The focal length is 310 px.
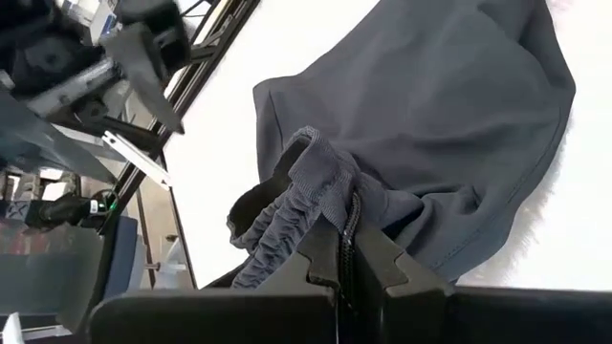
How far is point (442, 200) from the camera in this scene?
0.218m

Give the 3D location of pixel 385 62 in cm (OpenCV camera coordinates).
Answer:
(7.6, -10.6, 29.3)

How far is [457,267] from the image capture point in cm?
20.6

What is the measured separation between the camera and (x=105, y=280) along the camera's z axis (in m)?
1.385

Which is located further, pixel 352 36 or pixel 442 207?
pixel 352 36

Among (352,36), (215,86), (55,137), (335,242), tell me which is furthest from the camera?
(215,86)

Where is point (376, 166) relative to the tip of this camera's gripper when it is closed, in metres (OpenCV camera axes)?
(0.050, -0.024, 0.157)

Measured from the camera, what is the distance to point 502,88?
22.7 centimetres

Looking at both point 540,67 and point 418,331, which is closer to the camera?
point 418,331

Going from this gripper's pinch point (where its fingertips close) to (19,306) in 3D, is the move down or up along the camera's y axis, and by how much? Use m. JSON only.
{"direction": "down", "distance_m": 0.570}

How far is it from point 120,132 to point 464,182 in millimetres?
586

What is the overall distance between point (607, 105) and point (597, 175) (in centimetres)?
4.7

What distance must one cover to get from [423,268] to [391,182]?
19.7cm

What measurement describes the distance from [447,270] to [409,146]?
101 mm

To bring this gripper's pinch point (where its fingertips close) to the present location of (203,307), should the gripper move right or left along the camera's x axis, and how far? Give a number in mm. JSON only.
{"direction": "left", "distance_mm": 22}

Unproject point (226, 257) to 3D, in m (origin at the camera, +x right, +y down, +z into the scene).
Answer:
(-0.106, 0.111, 0.406)

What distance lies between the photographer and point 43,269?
1454 millimetres

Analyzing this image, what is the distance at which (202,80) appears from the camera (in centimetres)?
55.8

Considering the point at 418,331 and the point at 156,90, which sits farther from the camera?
the point at 156,90

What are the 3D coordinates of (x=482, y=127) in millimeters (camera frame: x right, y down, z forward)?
(130, -34, 227)

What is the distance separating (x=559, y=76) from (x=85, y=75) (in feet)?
1.114

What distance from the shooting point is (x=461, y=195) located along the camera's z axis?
218 millimetres

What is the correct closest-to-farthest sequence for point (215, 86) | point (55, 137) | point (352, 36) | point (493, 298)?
1. point (493, 298)
2. point (55, 137)
3. point (352, 36)
4. point (215, 86)

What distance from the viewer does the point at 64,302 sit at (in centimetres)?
149.1

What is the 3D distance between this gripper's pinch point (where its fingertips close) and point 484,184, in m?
0.164

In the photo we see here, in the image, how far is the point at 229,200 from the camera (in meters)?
0.430

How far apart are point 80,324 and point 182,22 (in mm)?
1572
